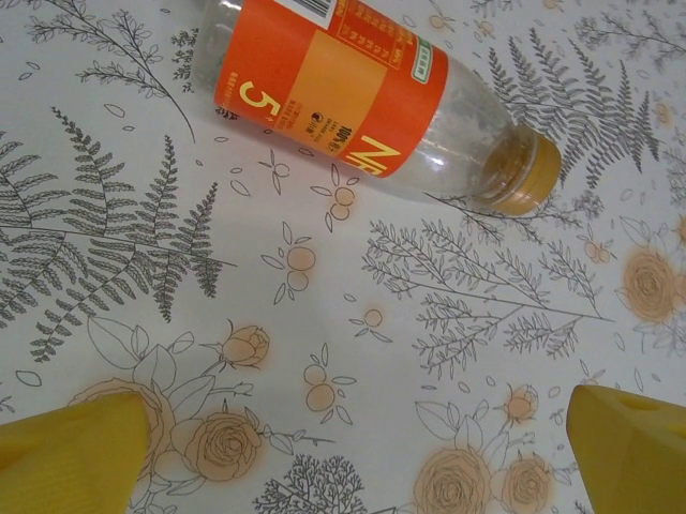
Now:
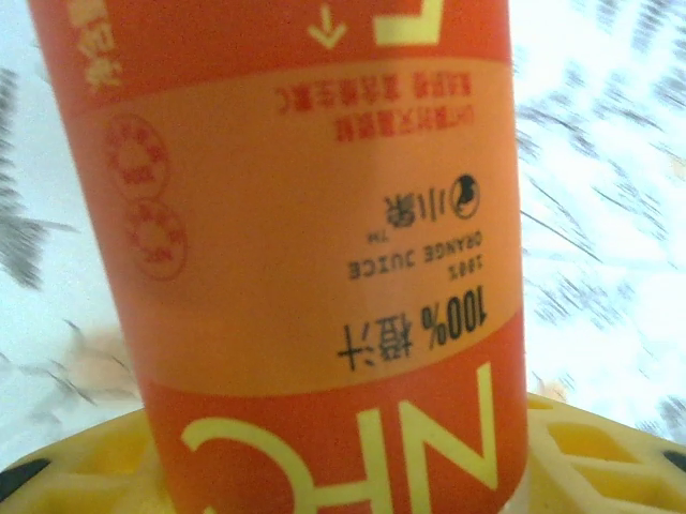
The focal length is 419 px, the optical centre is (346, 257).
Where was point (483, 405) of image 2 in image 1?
moved
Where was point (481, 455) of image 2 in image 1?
moved
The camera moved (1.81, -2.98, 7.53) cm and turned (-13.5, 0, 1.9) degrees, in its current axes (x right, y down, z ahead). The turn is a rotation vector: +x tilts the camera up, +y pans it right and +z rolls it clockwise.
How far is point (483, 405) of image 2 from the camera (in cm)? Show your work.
Match in image 1: it moved, so can't triangulate
Depth ≈ 5.3 cm
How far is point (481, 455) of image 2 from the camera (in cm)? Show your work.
Match in image 1: it moved, so can't triangulate
Depth ≈ 5.3 cm
